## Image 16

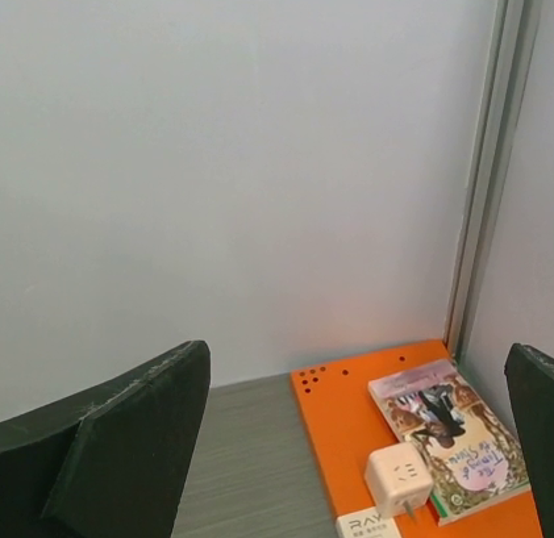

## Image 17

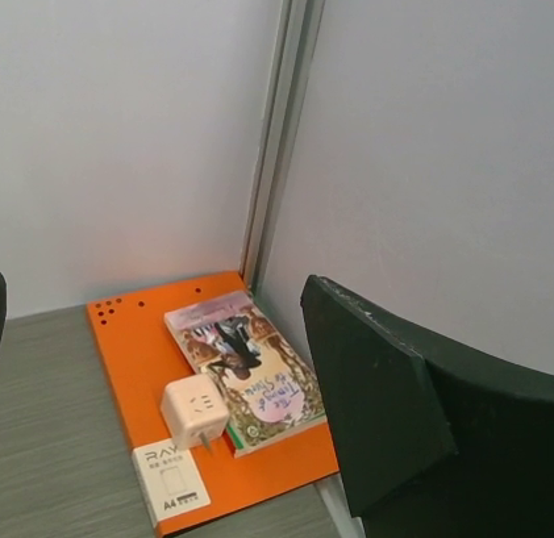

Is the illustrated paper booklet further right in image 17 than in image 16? No
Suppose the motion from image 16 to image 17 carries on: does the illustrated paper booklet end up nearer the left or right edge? Left
